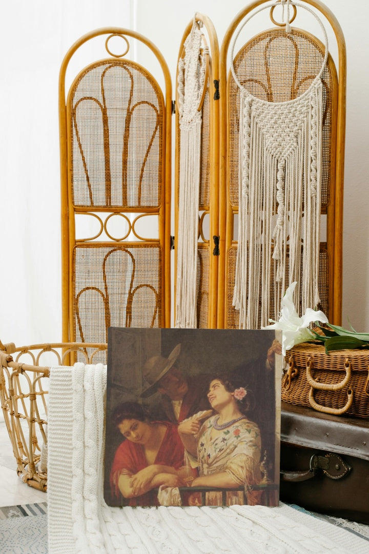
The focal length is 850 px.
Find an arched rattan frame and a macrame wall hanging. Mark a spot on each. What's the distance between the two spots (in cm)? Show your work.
Arched rattan frame: at (111, 209), depth ≈ 329.2 cm
Macrame wall hanging: at (188, 173), depth ≈ 318.1 cm
Gap across the image ≈ 32.3 cm
Depth gap = 329.2 − 318.1 = 11.1 cm
Total distance = √(gap across the image² + depth gap²) = √(32.3² + 11.1²) = 34.2 cm
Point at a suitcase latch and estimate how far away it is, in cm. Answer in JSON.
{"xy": [329, 465], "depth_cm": 221.8}
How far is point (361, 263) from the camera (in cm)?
326.6
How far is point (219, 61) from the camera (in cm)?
294.2
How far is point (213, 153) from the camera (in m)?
2.953
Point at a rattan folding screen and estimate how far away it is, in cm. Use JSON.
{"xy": [114, 192], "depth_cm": 329.7}
